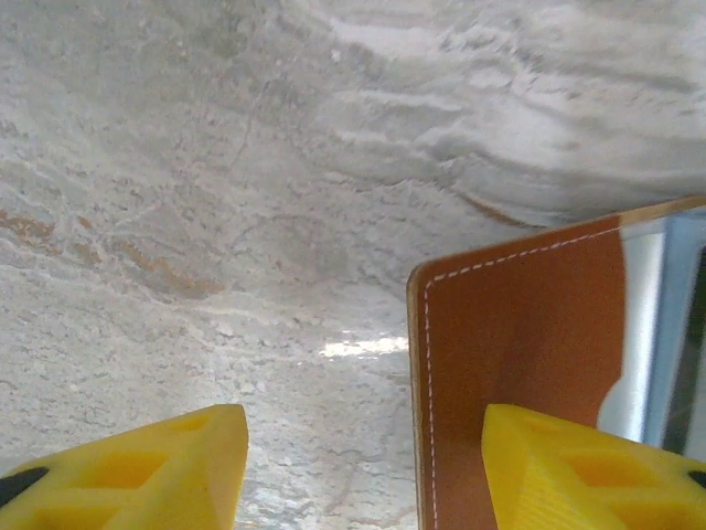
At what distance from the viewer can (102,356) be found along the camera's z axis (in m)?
0.143

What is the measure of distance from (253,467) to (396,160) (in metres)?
0.115

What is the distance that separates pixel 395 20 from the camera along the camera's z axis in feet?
0.348

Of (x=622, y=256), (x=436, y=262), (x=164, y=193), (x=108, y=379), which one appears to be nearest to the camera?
(x=436, y=262)

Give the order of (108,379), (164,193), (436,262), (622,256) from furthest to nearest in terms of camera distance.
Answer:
(108,379) > (164,193) > (622,256) > (436,262)

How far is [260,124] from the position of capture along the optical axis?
116 millimetres

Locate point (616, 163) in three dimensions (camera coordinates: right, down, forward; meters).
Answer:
(0.067, -0.026, 0.111)

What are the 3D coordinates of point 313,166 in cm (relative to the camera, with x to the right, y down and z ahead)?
(-1.2, -2.7, 11.8)

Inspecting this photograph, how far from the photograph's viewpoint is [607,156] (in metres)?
0.111

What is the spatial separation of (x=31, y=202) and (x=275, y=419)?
0.101 m

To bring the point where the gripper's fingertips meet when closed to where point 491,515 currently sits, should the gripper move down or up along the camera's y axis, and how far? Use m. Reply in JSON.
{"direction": "down", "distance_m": 0.025}

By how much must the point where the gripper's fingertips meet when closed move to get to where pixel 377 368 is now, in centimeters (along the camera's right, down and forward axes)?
(0.5, -0.3, 4.2)

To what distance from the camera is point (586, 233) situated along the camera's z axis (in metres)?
0.097

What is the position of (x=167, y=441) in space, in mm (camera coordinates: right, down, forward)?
(-32, 30, 73)

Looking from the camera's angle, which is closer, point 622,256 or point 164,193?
point 622,256

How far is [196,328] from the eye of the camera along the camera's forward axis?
5.38 inches

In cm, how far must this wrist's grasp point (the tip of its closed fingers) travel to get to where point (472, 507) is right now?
3.4

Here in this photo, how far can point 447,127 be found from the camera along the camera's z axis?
0.112 m

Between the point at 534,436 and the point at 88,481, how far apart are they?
71mm

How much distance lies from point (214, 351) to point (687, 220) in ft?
0.448

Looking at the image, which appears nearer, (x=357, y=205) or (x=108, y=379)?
(x=357, y=205)

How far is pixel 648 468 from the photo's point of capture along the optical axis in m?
0.063

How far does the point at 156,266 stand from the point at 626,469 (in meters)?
0.126

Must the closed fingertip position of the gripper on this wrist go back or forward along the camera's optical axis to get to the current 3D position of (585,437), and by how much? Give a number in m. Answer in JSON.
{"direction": "back", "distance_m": 0.021}

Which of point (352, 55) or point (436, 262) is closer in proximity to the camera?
point (436, 262)

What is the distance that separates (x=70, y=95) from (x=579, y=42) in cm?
13.4

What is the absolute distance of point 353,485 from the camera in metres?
0.150
